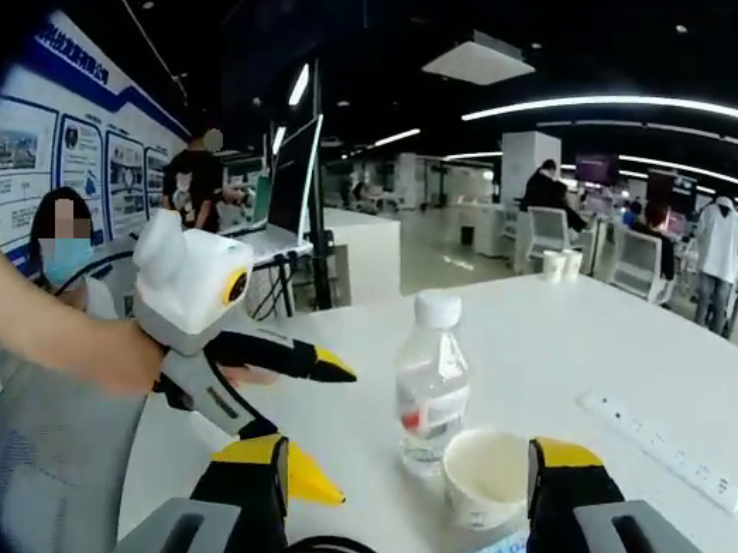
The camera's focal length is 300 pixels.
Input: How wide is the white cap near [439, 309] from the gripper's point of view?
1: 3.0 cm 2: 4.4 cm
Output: 1
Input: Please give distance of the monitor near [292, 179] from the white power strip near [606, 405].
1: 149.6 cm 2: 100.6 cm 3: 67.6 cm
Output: 3
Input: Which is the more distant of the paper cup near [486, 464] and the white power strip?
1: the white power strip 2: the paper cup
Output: 1
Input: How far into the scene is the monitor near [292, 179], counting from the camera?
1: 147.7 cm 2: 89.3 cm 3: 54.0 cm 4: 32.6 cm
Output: 3
